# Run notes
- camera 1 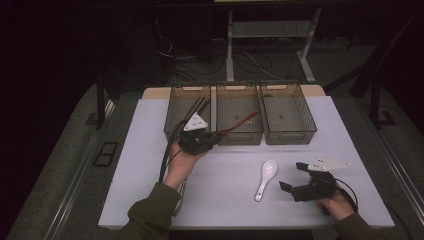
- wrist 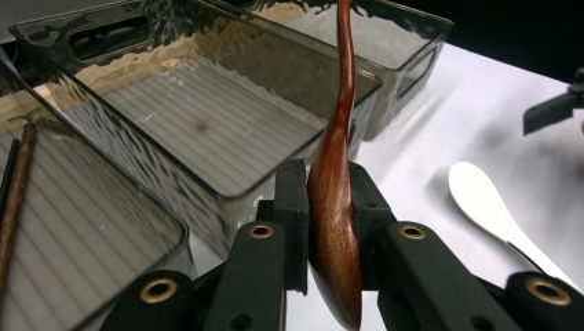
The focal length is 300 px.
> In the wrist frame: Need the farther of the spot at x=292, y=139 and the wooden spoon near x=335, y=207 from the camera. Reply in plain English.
The spot at x=292, y=139 lies farther out.
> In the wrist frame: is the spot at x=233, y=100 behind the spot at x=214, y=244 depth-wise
yes
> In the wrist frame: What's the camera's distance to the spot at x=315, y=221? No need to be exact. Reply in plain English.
Somewhere near 8 centimetres.
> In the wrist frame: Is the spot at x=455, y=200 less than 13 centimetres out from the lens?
no
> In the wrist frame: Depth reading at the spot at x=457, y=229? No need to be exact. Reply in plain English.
About 23 centimetres from the camera.
